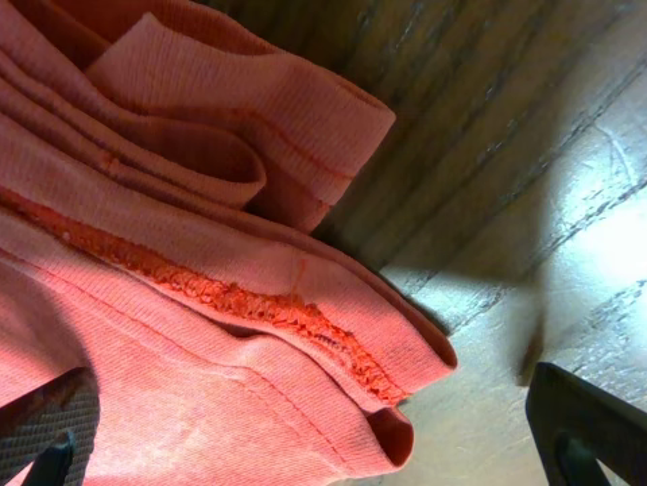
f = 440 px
To bring the fingertips to the cloth at (126, 150), the gripper must move 24 mm to the left, 58 mm up and 15 mm back.
